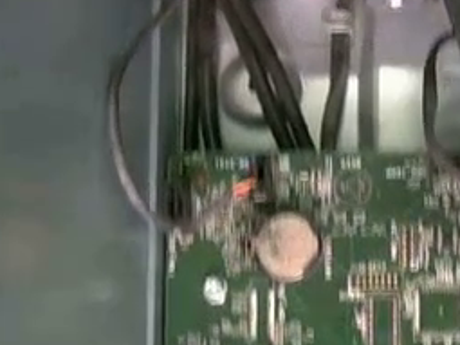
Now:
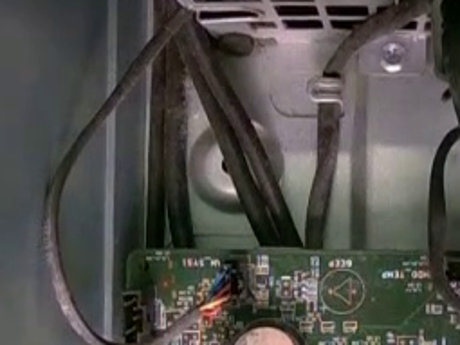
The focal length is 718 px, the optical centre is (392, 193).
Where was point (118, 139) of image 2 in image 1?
[161, 56]
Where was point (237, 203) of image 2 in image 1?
[261, 118]
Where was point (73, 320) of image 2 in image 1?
[128, 187]
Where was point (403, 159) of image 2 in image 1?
[404, 80]
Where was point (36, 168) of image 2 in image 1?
[102, 61]
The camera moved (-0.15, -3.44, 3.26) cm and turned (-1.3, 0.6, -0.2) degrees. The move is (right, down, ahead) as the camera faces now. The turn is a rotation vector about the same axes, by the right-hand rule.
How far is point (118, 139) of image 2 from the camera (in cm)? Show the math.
Match in image 1: (161, 56)
Lens distortion: small
Corrected for the turn = (161, 56) rotated by (1.3, -0.6, 0.2) degrees = (152, 38)
Shift in y = 38 - 139 = -101 px
Pixels from centre = 38 - 193 = -155 px
Depth = (focal length * move down - pixels from centre * move ahead) / shift = (718 * (-3.44) - (-155) * 3.26) / (-101) = (-2469.92 - (-505.3)) / (-101) = -1964.62 / (-101) = 19.5 cm
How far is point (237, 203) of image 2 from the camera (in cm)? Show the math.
Match in image 1: (261, 118)
Lens distortion: small
Corrected for the turn = (261, 118) rotated by (1.3, -0.6, 0.2) degrees = (253, 101)
Shift in y = 101 - 203 = -102 px
Pixels from centre = 101 - 193 = -92 px
Depth = (focal length * move down - pixels from centre * move ahead) / shift = (718 * (-3.44) - (-92) * 3.26) / (-102) = (-2469.92 - (-299.92)) / (-102) = -2170 / (-102) = 21.3 cm
